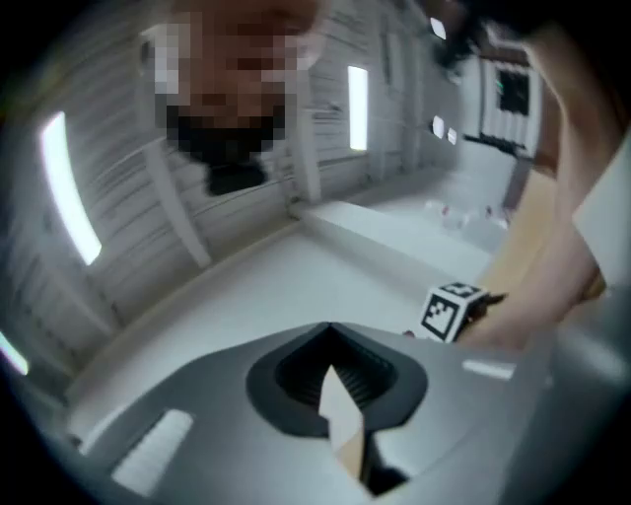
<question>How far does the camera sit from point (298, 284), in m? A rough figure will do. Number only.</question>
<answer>1.2</answer>
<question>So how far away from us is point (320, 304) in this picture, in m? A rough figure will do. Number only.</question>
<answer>1.0</answer>
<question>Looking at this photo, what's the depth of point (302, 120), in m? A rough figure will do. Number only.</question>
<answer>1.3</answer>
